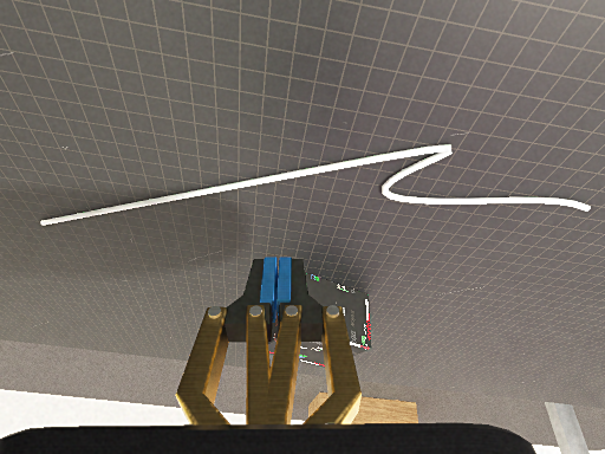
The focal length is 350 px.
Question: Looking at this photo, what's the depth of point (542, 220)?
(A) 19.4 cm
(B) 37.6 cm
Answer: A

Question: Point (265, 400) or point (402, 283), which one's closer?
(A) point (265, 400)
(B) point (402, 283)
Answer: A

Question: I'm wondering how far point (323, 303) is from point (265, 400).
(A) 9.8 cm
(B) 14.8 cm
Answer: B

